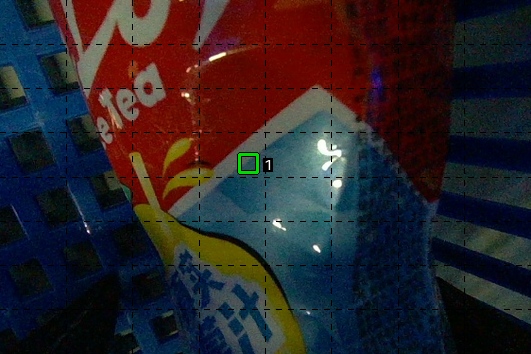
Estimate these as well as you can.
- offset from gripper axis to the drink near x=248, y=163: 1 centimeter to the left; 5 centimeters up
